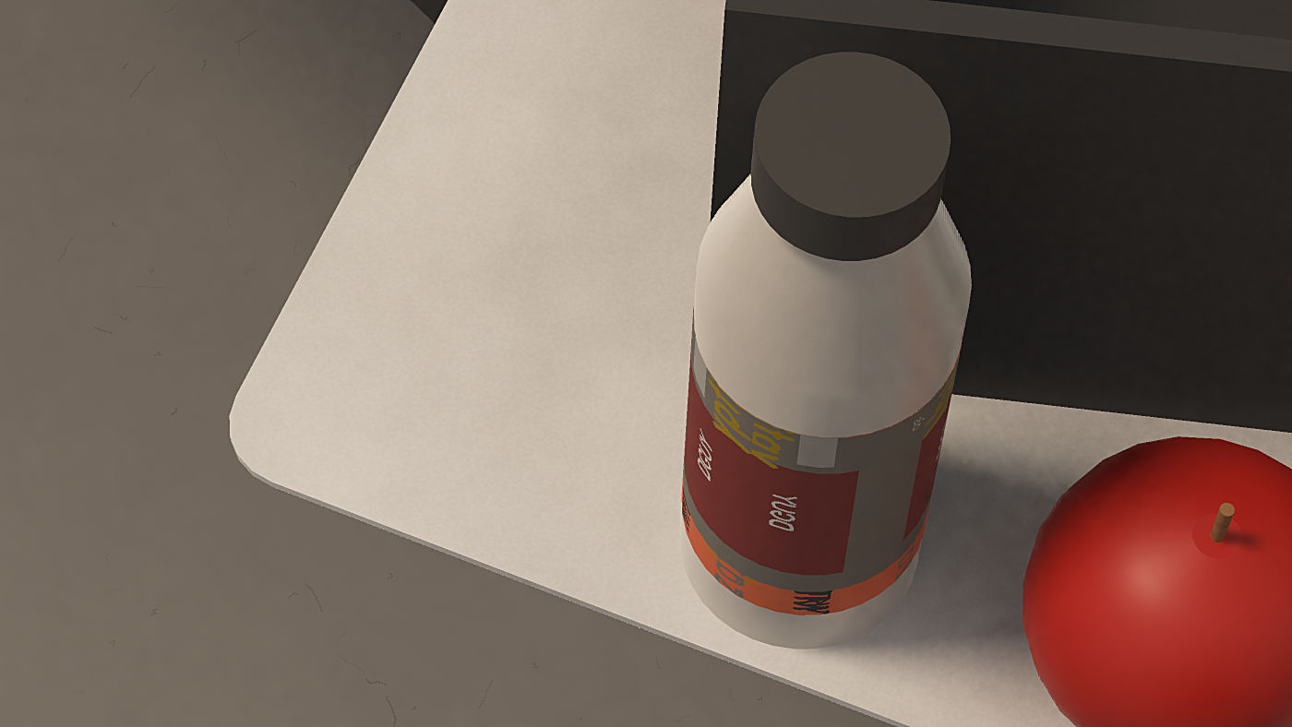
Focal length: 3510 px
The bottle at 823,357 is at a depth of 0.558m.
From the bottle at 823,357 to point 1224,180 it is 0.087m.
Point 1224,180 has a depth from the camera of 0.599m.
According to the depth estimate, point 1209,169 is 0.597m from the camera.
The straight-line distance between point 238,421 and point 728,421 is 0.124m.
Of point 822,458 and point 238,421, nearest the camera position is point 822,458.
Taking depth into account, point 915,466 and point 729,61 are 0.076m apart.
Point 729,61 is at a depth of 0.586m.
